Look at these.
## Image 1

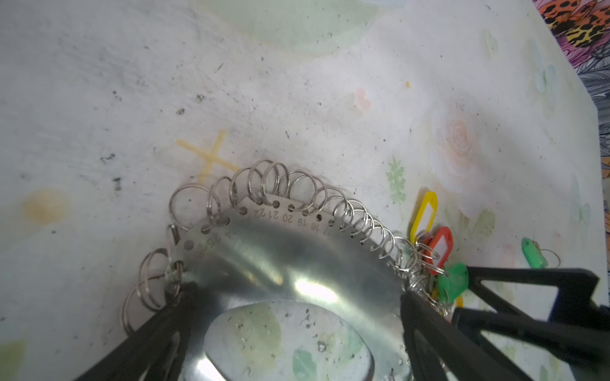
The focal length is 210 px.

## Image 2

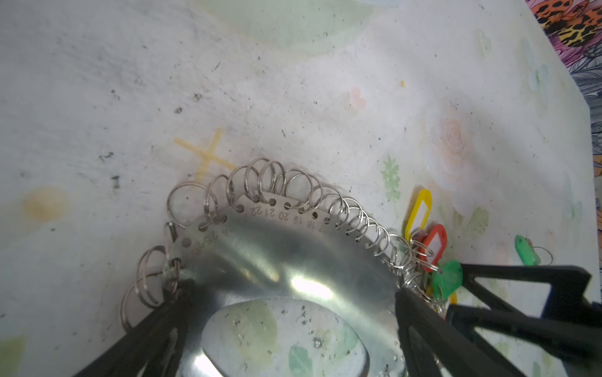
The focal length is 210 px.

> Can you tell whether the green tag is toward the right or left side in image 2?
Right.
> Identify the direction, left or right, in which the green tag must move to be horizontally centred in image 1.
Left.
